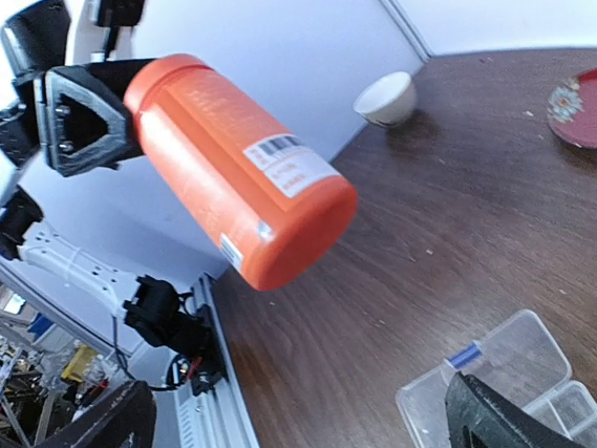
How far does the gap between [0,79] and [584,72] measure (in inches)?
37.30

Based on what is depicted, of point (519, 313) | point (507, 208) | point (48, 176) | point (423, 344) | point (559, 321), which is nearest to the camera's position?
point (559, 321)

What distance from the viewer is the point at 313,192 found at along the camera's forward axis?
0.12 metres

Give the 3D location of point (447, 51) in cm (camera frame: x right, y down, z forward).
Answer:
(34.4, -39.3, 70.4)

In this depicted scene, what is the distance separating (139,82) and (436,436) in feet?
1.02

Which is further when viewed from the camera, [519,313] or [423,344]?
[423,344]

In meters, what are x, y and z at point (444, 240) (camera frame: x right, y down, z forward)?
(0.161, 0.019, 0.371)

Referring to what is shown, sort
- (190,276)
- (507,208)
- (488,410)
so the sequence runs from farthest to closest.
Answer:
(190,276) → (507,208) → (488,410)

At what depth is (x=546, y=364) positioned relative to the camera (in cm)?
21.2

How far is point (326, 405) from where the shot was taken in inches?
13.07

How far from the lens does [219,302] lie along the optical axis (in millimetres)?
630

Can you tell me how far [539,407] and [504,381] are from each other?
0.04 metres

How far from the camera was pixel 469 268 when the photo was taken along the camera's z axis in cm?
32.6

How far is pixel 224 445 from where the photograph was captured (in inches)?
14.84

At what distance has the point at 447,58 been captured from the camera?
652mm

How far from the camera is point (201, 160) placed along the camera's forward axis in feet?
0.42

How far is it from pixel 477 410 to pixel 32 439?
416.6 cm

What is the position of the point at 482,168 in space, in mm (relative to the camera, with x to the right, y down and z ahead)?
(227, -67, 397)

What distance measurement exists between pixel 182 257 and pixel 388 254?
47.2 centimetres

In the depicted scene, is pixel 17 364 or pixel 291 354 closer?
pixel 291 354

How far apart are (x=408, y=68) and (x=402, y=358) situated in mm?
700

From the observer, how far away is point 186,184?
13.3 cm
